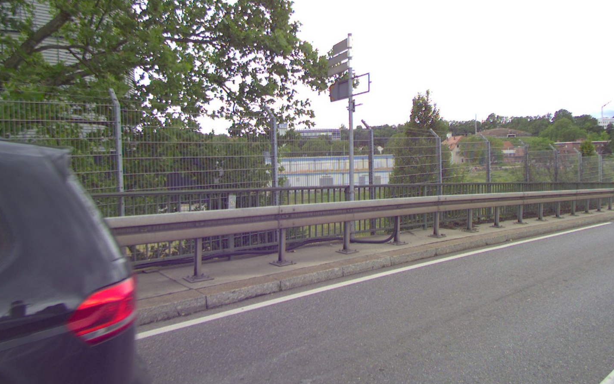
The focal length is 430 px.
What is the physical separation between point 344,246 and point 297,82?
19.0 m

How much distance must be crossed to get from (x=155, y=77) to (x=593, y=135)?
26094 mm

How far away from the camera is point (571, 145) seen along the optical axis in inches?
642

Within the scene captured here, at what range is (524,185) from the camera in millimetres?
13126

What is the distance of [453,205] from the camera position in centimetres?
882

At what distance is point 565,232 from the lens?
10.6m

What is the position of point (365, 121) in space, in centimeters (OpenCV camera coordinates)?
(120, -141, 880)

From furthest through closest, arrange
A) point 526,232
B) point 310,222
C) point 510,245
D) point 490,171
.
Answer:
point 490,171, point 526,232, point 510,245, point 310,222

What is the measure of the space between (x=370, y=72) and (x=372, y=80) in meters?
0.15

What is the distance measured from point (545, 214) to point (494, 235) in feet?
16.6

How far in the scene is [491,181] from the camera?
11.4 metres

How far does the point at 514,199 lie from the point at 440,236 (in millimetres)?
3336

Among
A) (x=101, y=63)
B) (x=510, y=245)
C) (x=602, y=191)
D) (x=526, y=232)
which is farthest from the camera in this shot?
(x=602, y=191)

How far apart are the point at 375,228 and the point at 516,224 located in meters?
4.33

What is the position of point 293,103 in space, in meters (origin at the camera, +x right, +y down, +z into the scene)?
(-0.36, -2.18, 10.78)

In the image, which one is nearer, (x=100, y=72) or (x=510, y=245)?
(x=100, y=72)

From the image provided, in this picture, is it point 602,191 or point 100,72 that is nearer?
point 100,72

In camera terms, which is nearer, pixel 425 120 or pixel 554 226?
pixel 554 226

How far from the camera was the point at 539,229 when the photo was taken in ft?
34.4

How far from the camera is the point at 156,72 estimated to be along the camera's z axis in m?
7.84

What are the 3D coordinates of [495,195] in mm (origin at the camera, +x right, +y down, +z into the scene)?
(4345, 60, 10058)

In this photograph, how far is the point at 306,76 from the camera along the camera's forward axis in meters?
10.5

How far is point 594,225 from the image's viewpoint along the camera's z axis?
12.3 m
